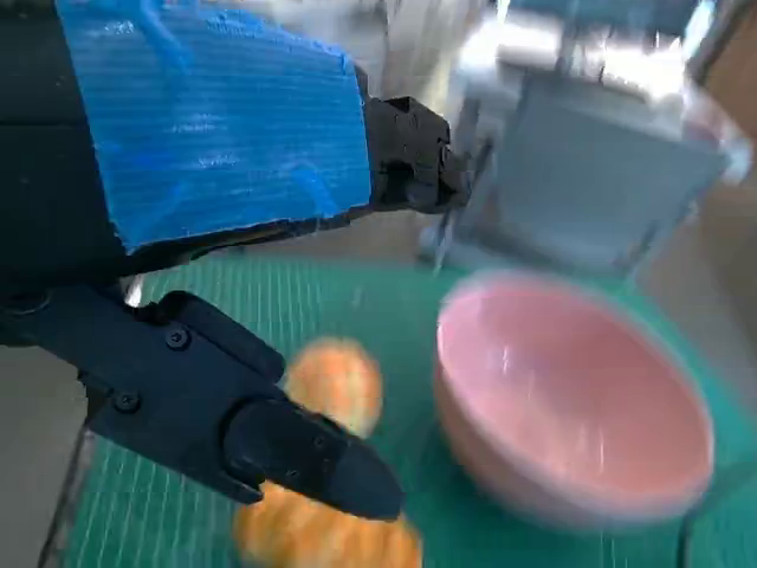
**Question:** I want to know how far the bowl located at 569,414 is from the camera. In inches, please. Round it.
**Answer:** ~15 inches

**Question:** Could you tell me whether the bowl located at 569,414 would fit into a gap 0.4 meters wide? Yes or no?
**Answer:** yes

